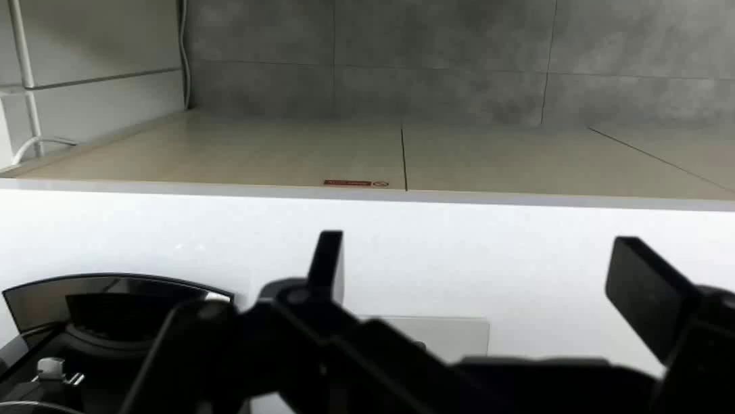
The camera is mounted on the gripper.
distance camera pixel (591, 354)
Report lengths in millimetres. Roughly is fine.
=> 662 mm
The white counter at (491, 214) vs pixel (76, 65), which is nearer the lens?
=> The white counter at (491, 214)
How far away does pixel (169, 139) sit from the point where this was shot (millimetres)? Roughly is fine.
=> 971 mm
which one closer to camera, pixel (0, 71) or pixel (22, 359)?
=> Pixel (22, 359)
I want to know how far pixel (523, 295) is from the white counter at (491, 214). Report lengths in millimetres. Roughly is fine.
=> 122 mm
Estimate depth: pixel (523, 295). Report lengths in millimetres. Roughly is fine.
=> 636 mm
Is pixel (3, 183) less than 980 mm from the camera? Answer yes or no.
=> Yes
